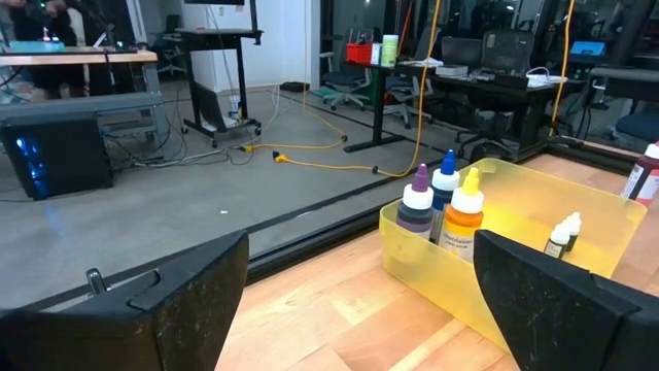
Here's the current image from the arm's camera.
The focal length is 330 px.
Q: Give me the range from the camera to the blue bottle at (x=445, y=184). [cm] No need to be exact. Number only.
A: 34
Q: What side-to-side motion aligns the claw with the white cap at (x=417, y=200)? [cm] No need to be exact. Number only. Count left as positive.
A: -7
Q: In the approach direction, what's the distance between the fingertips and the white cap at (x=417, y=200)? [cm] No need to be exact. Number only.
A: 19
Q: Tell me how far into the scene the orange bottle at (x=463, y=220) sits, measured from the camera. [cm] No need to be exact. Number only.
A: 30
Q: What lateral correction lines the TCP up with the blue bottle at (x=445, y=184)? [cm] No need to be exact. Number only. Positive means left.
A: -11
